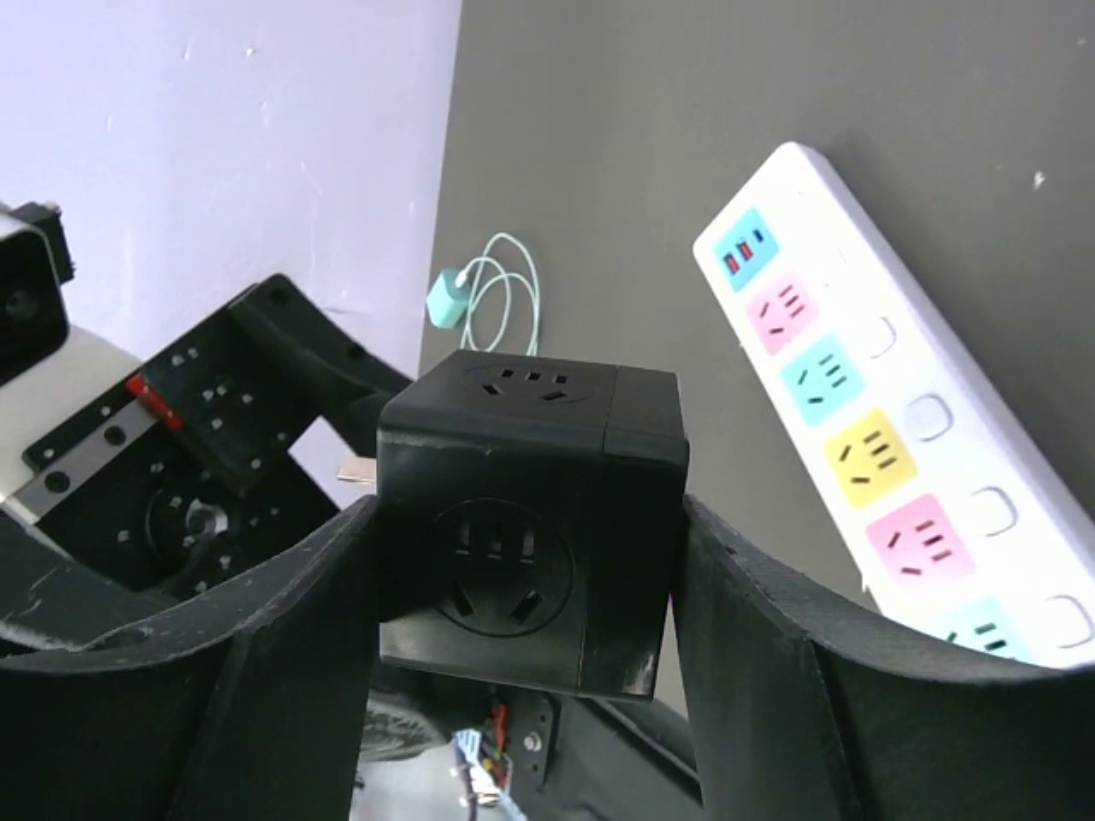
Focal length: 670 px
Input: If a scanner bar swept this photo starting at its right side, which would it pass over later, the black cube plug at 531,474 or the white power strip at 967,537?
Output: The black cube plug
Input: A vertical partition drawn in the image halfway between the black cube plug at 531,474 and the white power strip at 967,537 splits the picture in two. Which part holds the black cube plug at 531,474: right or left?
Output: Left
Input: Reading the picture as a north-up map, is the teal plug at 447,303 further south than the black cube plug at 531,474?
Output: No
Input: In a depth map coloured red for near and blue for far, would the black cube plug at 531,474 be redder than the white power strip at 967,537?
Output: Yes
